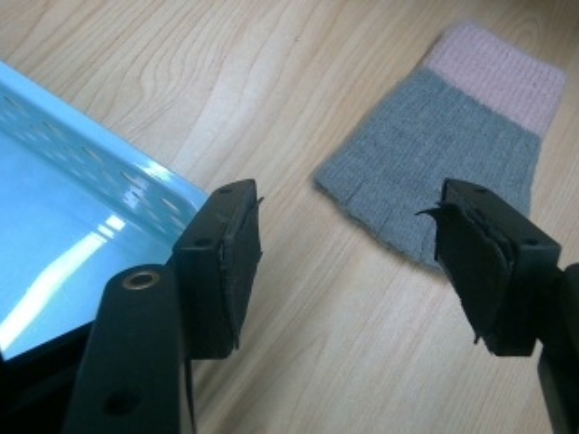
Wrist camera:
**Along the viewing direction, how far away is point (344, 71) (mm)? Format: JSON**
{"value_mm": 235}

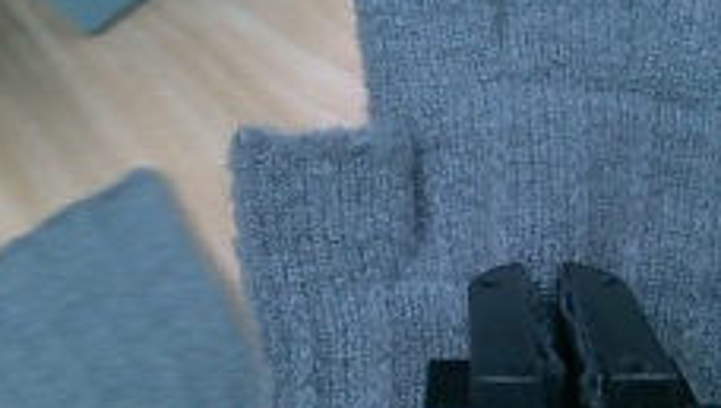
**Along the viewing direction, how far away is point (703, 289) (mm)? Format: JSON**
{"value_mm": 93}

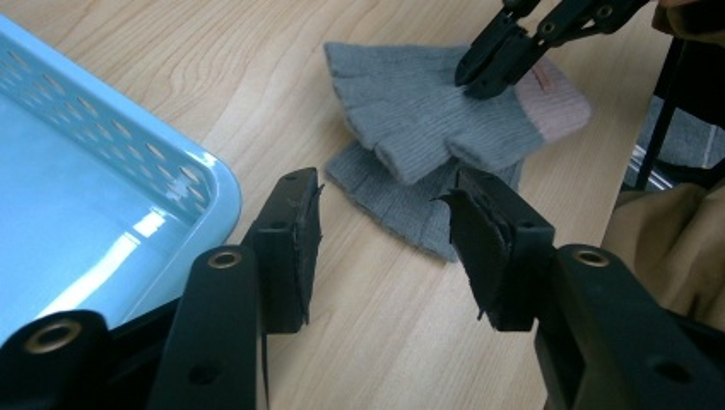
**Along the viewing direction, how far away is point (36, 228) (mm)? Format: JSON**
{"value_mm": 174}

